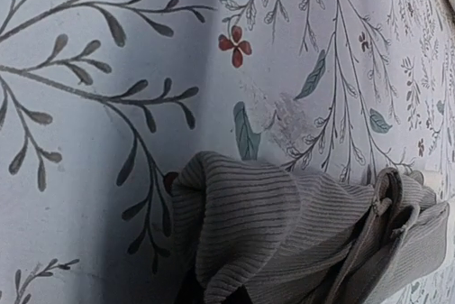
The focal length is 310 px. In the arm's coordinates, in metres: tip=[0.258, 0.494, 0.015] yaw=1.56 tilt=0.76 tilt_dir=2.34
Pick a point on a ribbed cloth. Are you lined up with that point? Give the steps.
Ribbed cloth: at (292, 276)
Spot straight below the gripper: (204, 275)
Gap right in the image ≈ 0.034 m
Gap up in the image ≈ -0.008 m
Image right, in the arm's axes = (cos(yaw), sin(yaw)) = (cos(1.56), sin(1.56)) = (0.011, 1.000)
Image up, in the arm's axes = (-sin(yaw), cos(yaw)) = (-1.000, 0.011)
Move = gap right × image right + gap up × image up = 0.034 × (0.011, 1.000) + (-0.008) × (-1.000, 0.011) = (0.008, 0.034) m
New position = tip + move = (0.258, 0.494) + (0.008, 0.034) = (0.266, 0.528) m
Distance to move = √(0.008² + 0.034²) = 0.035 m
Lined up (within 0.02 m)? 0.035 ≥ 0.02, so no
